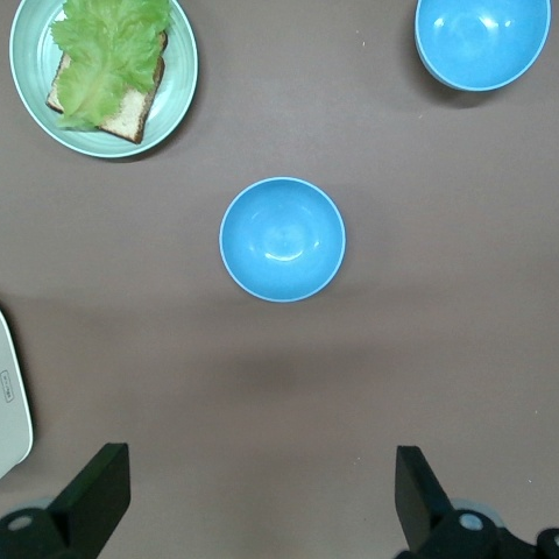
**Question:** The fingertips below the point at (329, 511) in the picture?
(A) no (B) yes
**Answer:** (A)

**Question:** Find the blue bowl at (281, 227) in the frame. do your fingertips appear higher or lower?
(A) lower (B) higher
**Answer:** (A)

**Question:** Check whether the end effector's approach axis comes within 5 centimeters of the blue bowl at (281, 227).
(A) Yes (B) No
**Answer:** (B)

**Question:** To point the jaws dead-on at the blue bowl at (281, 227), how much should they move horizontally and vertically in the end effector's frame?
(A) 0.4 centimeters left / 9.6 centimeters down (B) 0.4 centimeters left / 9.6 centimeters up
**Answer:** (B)

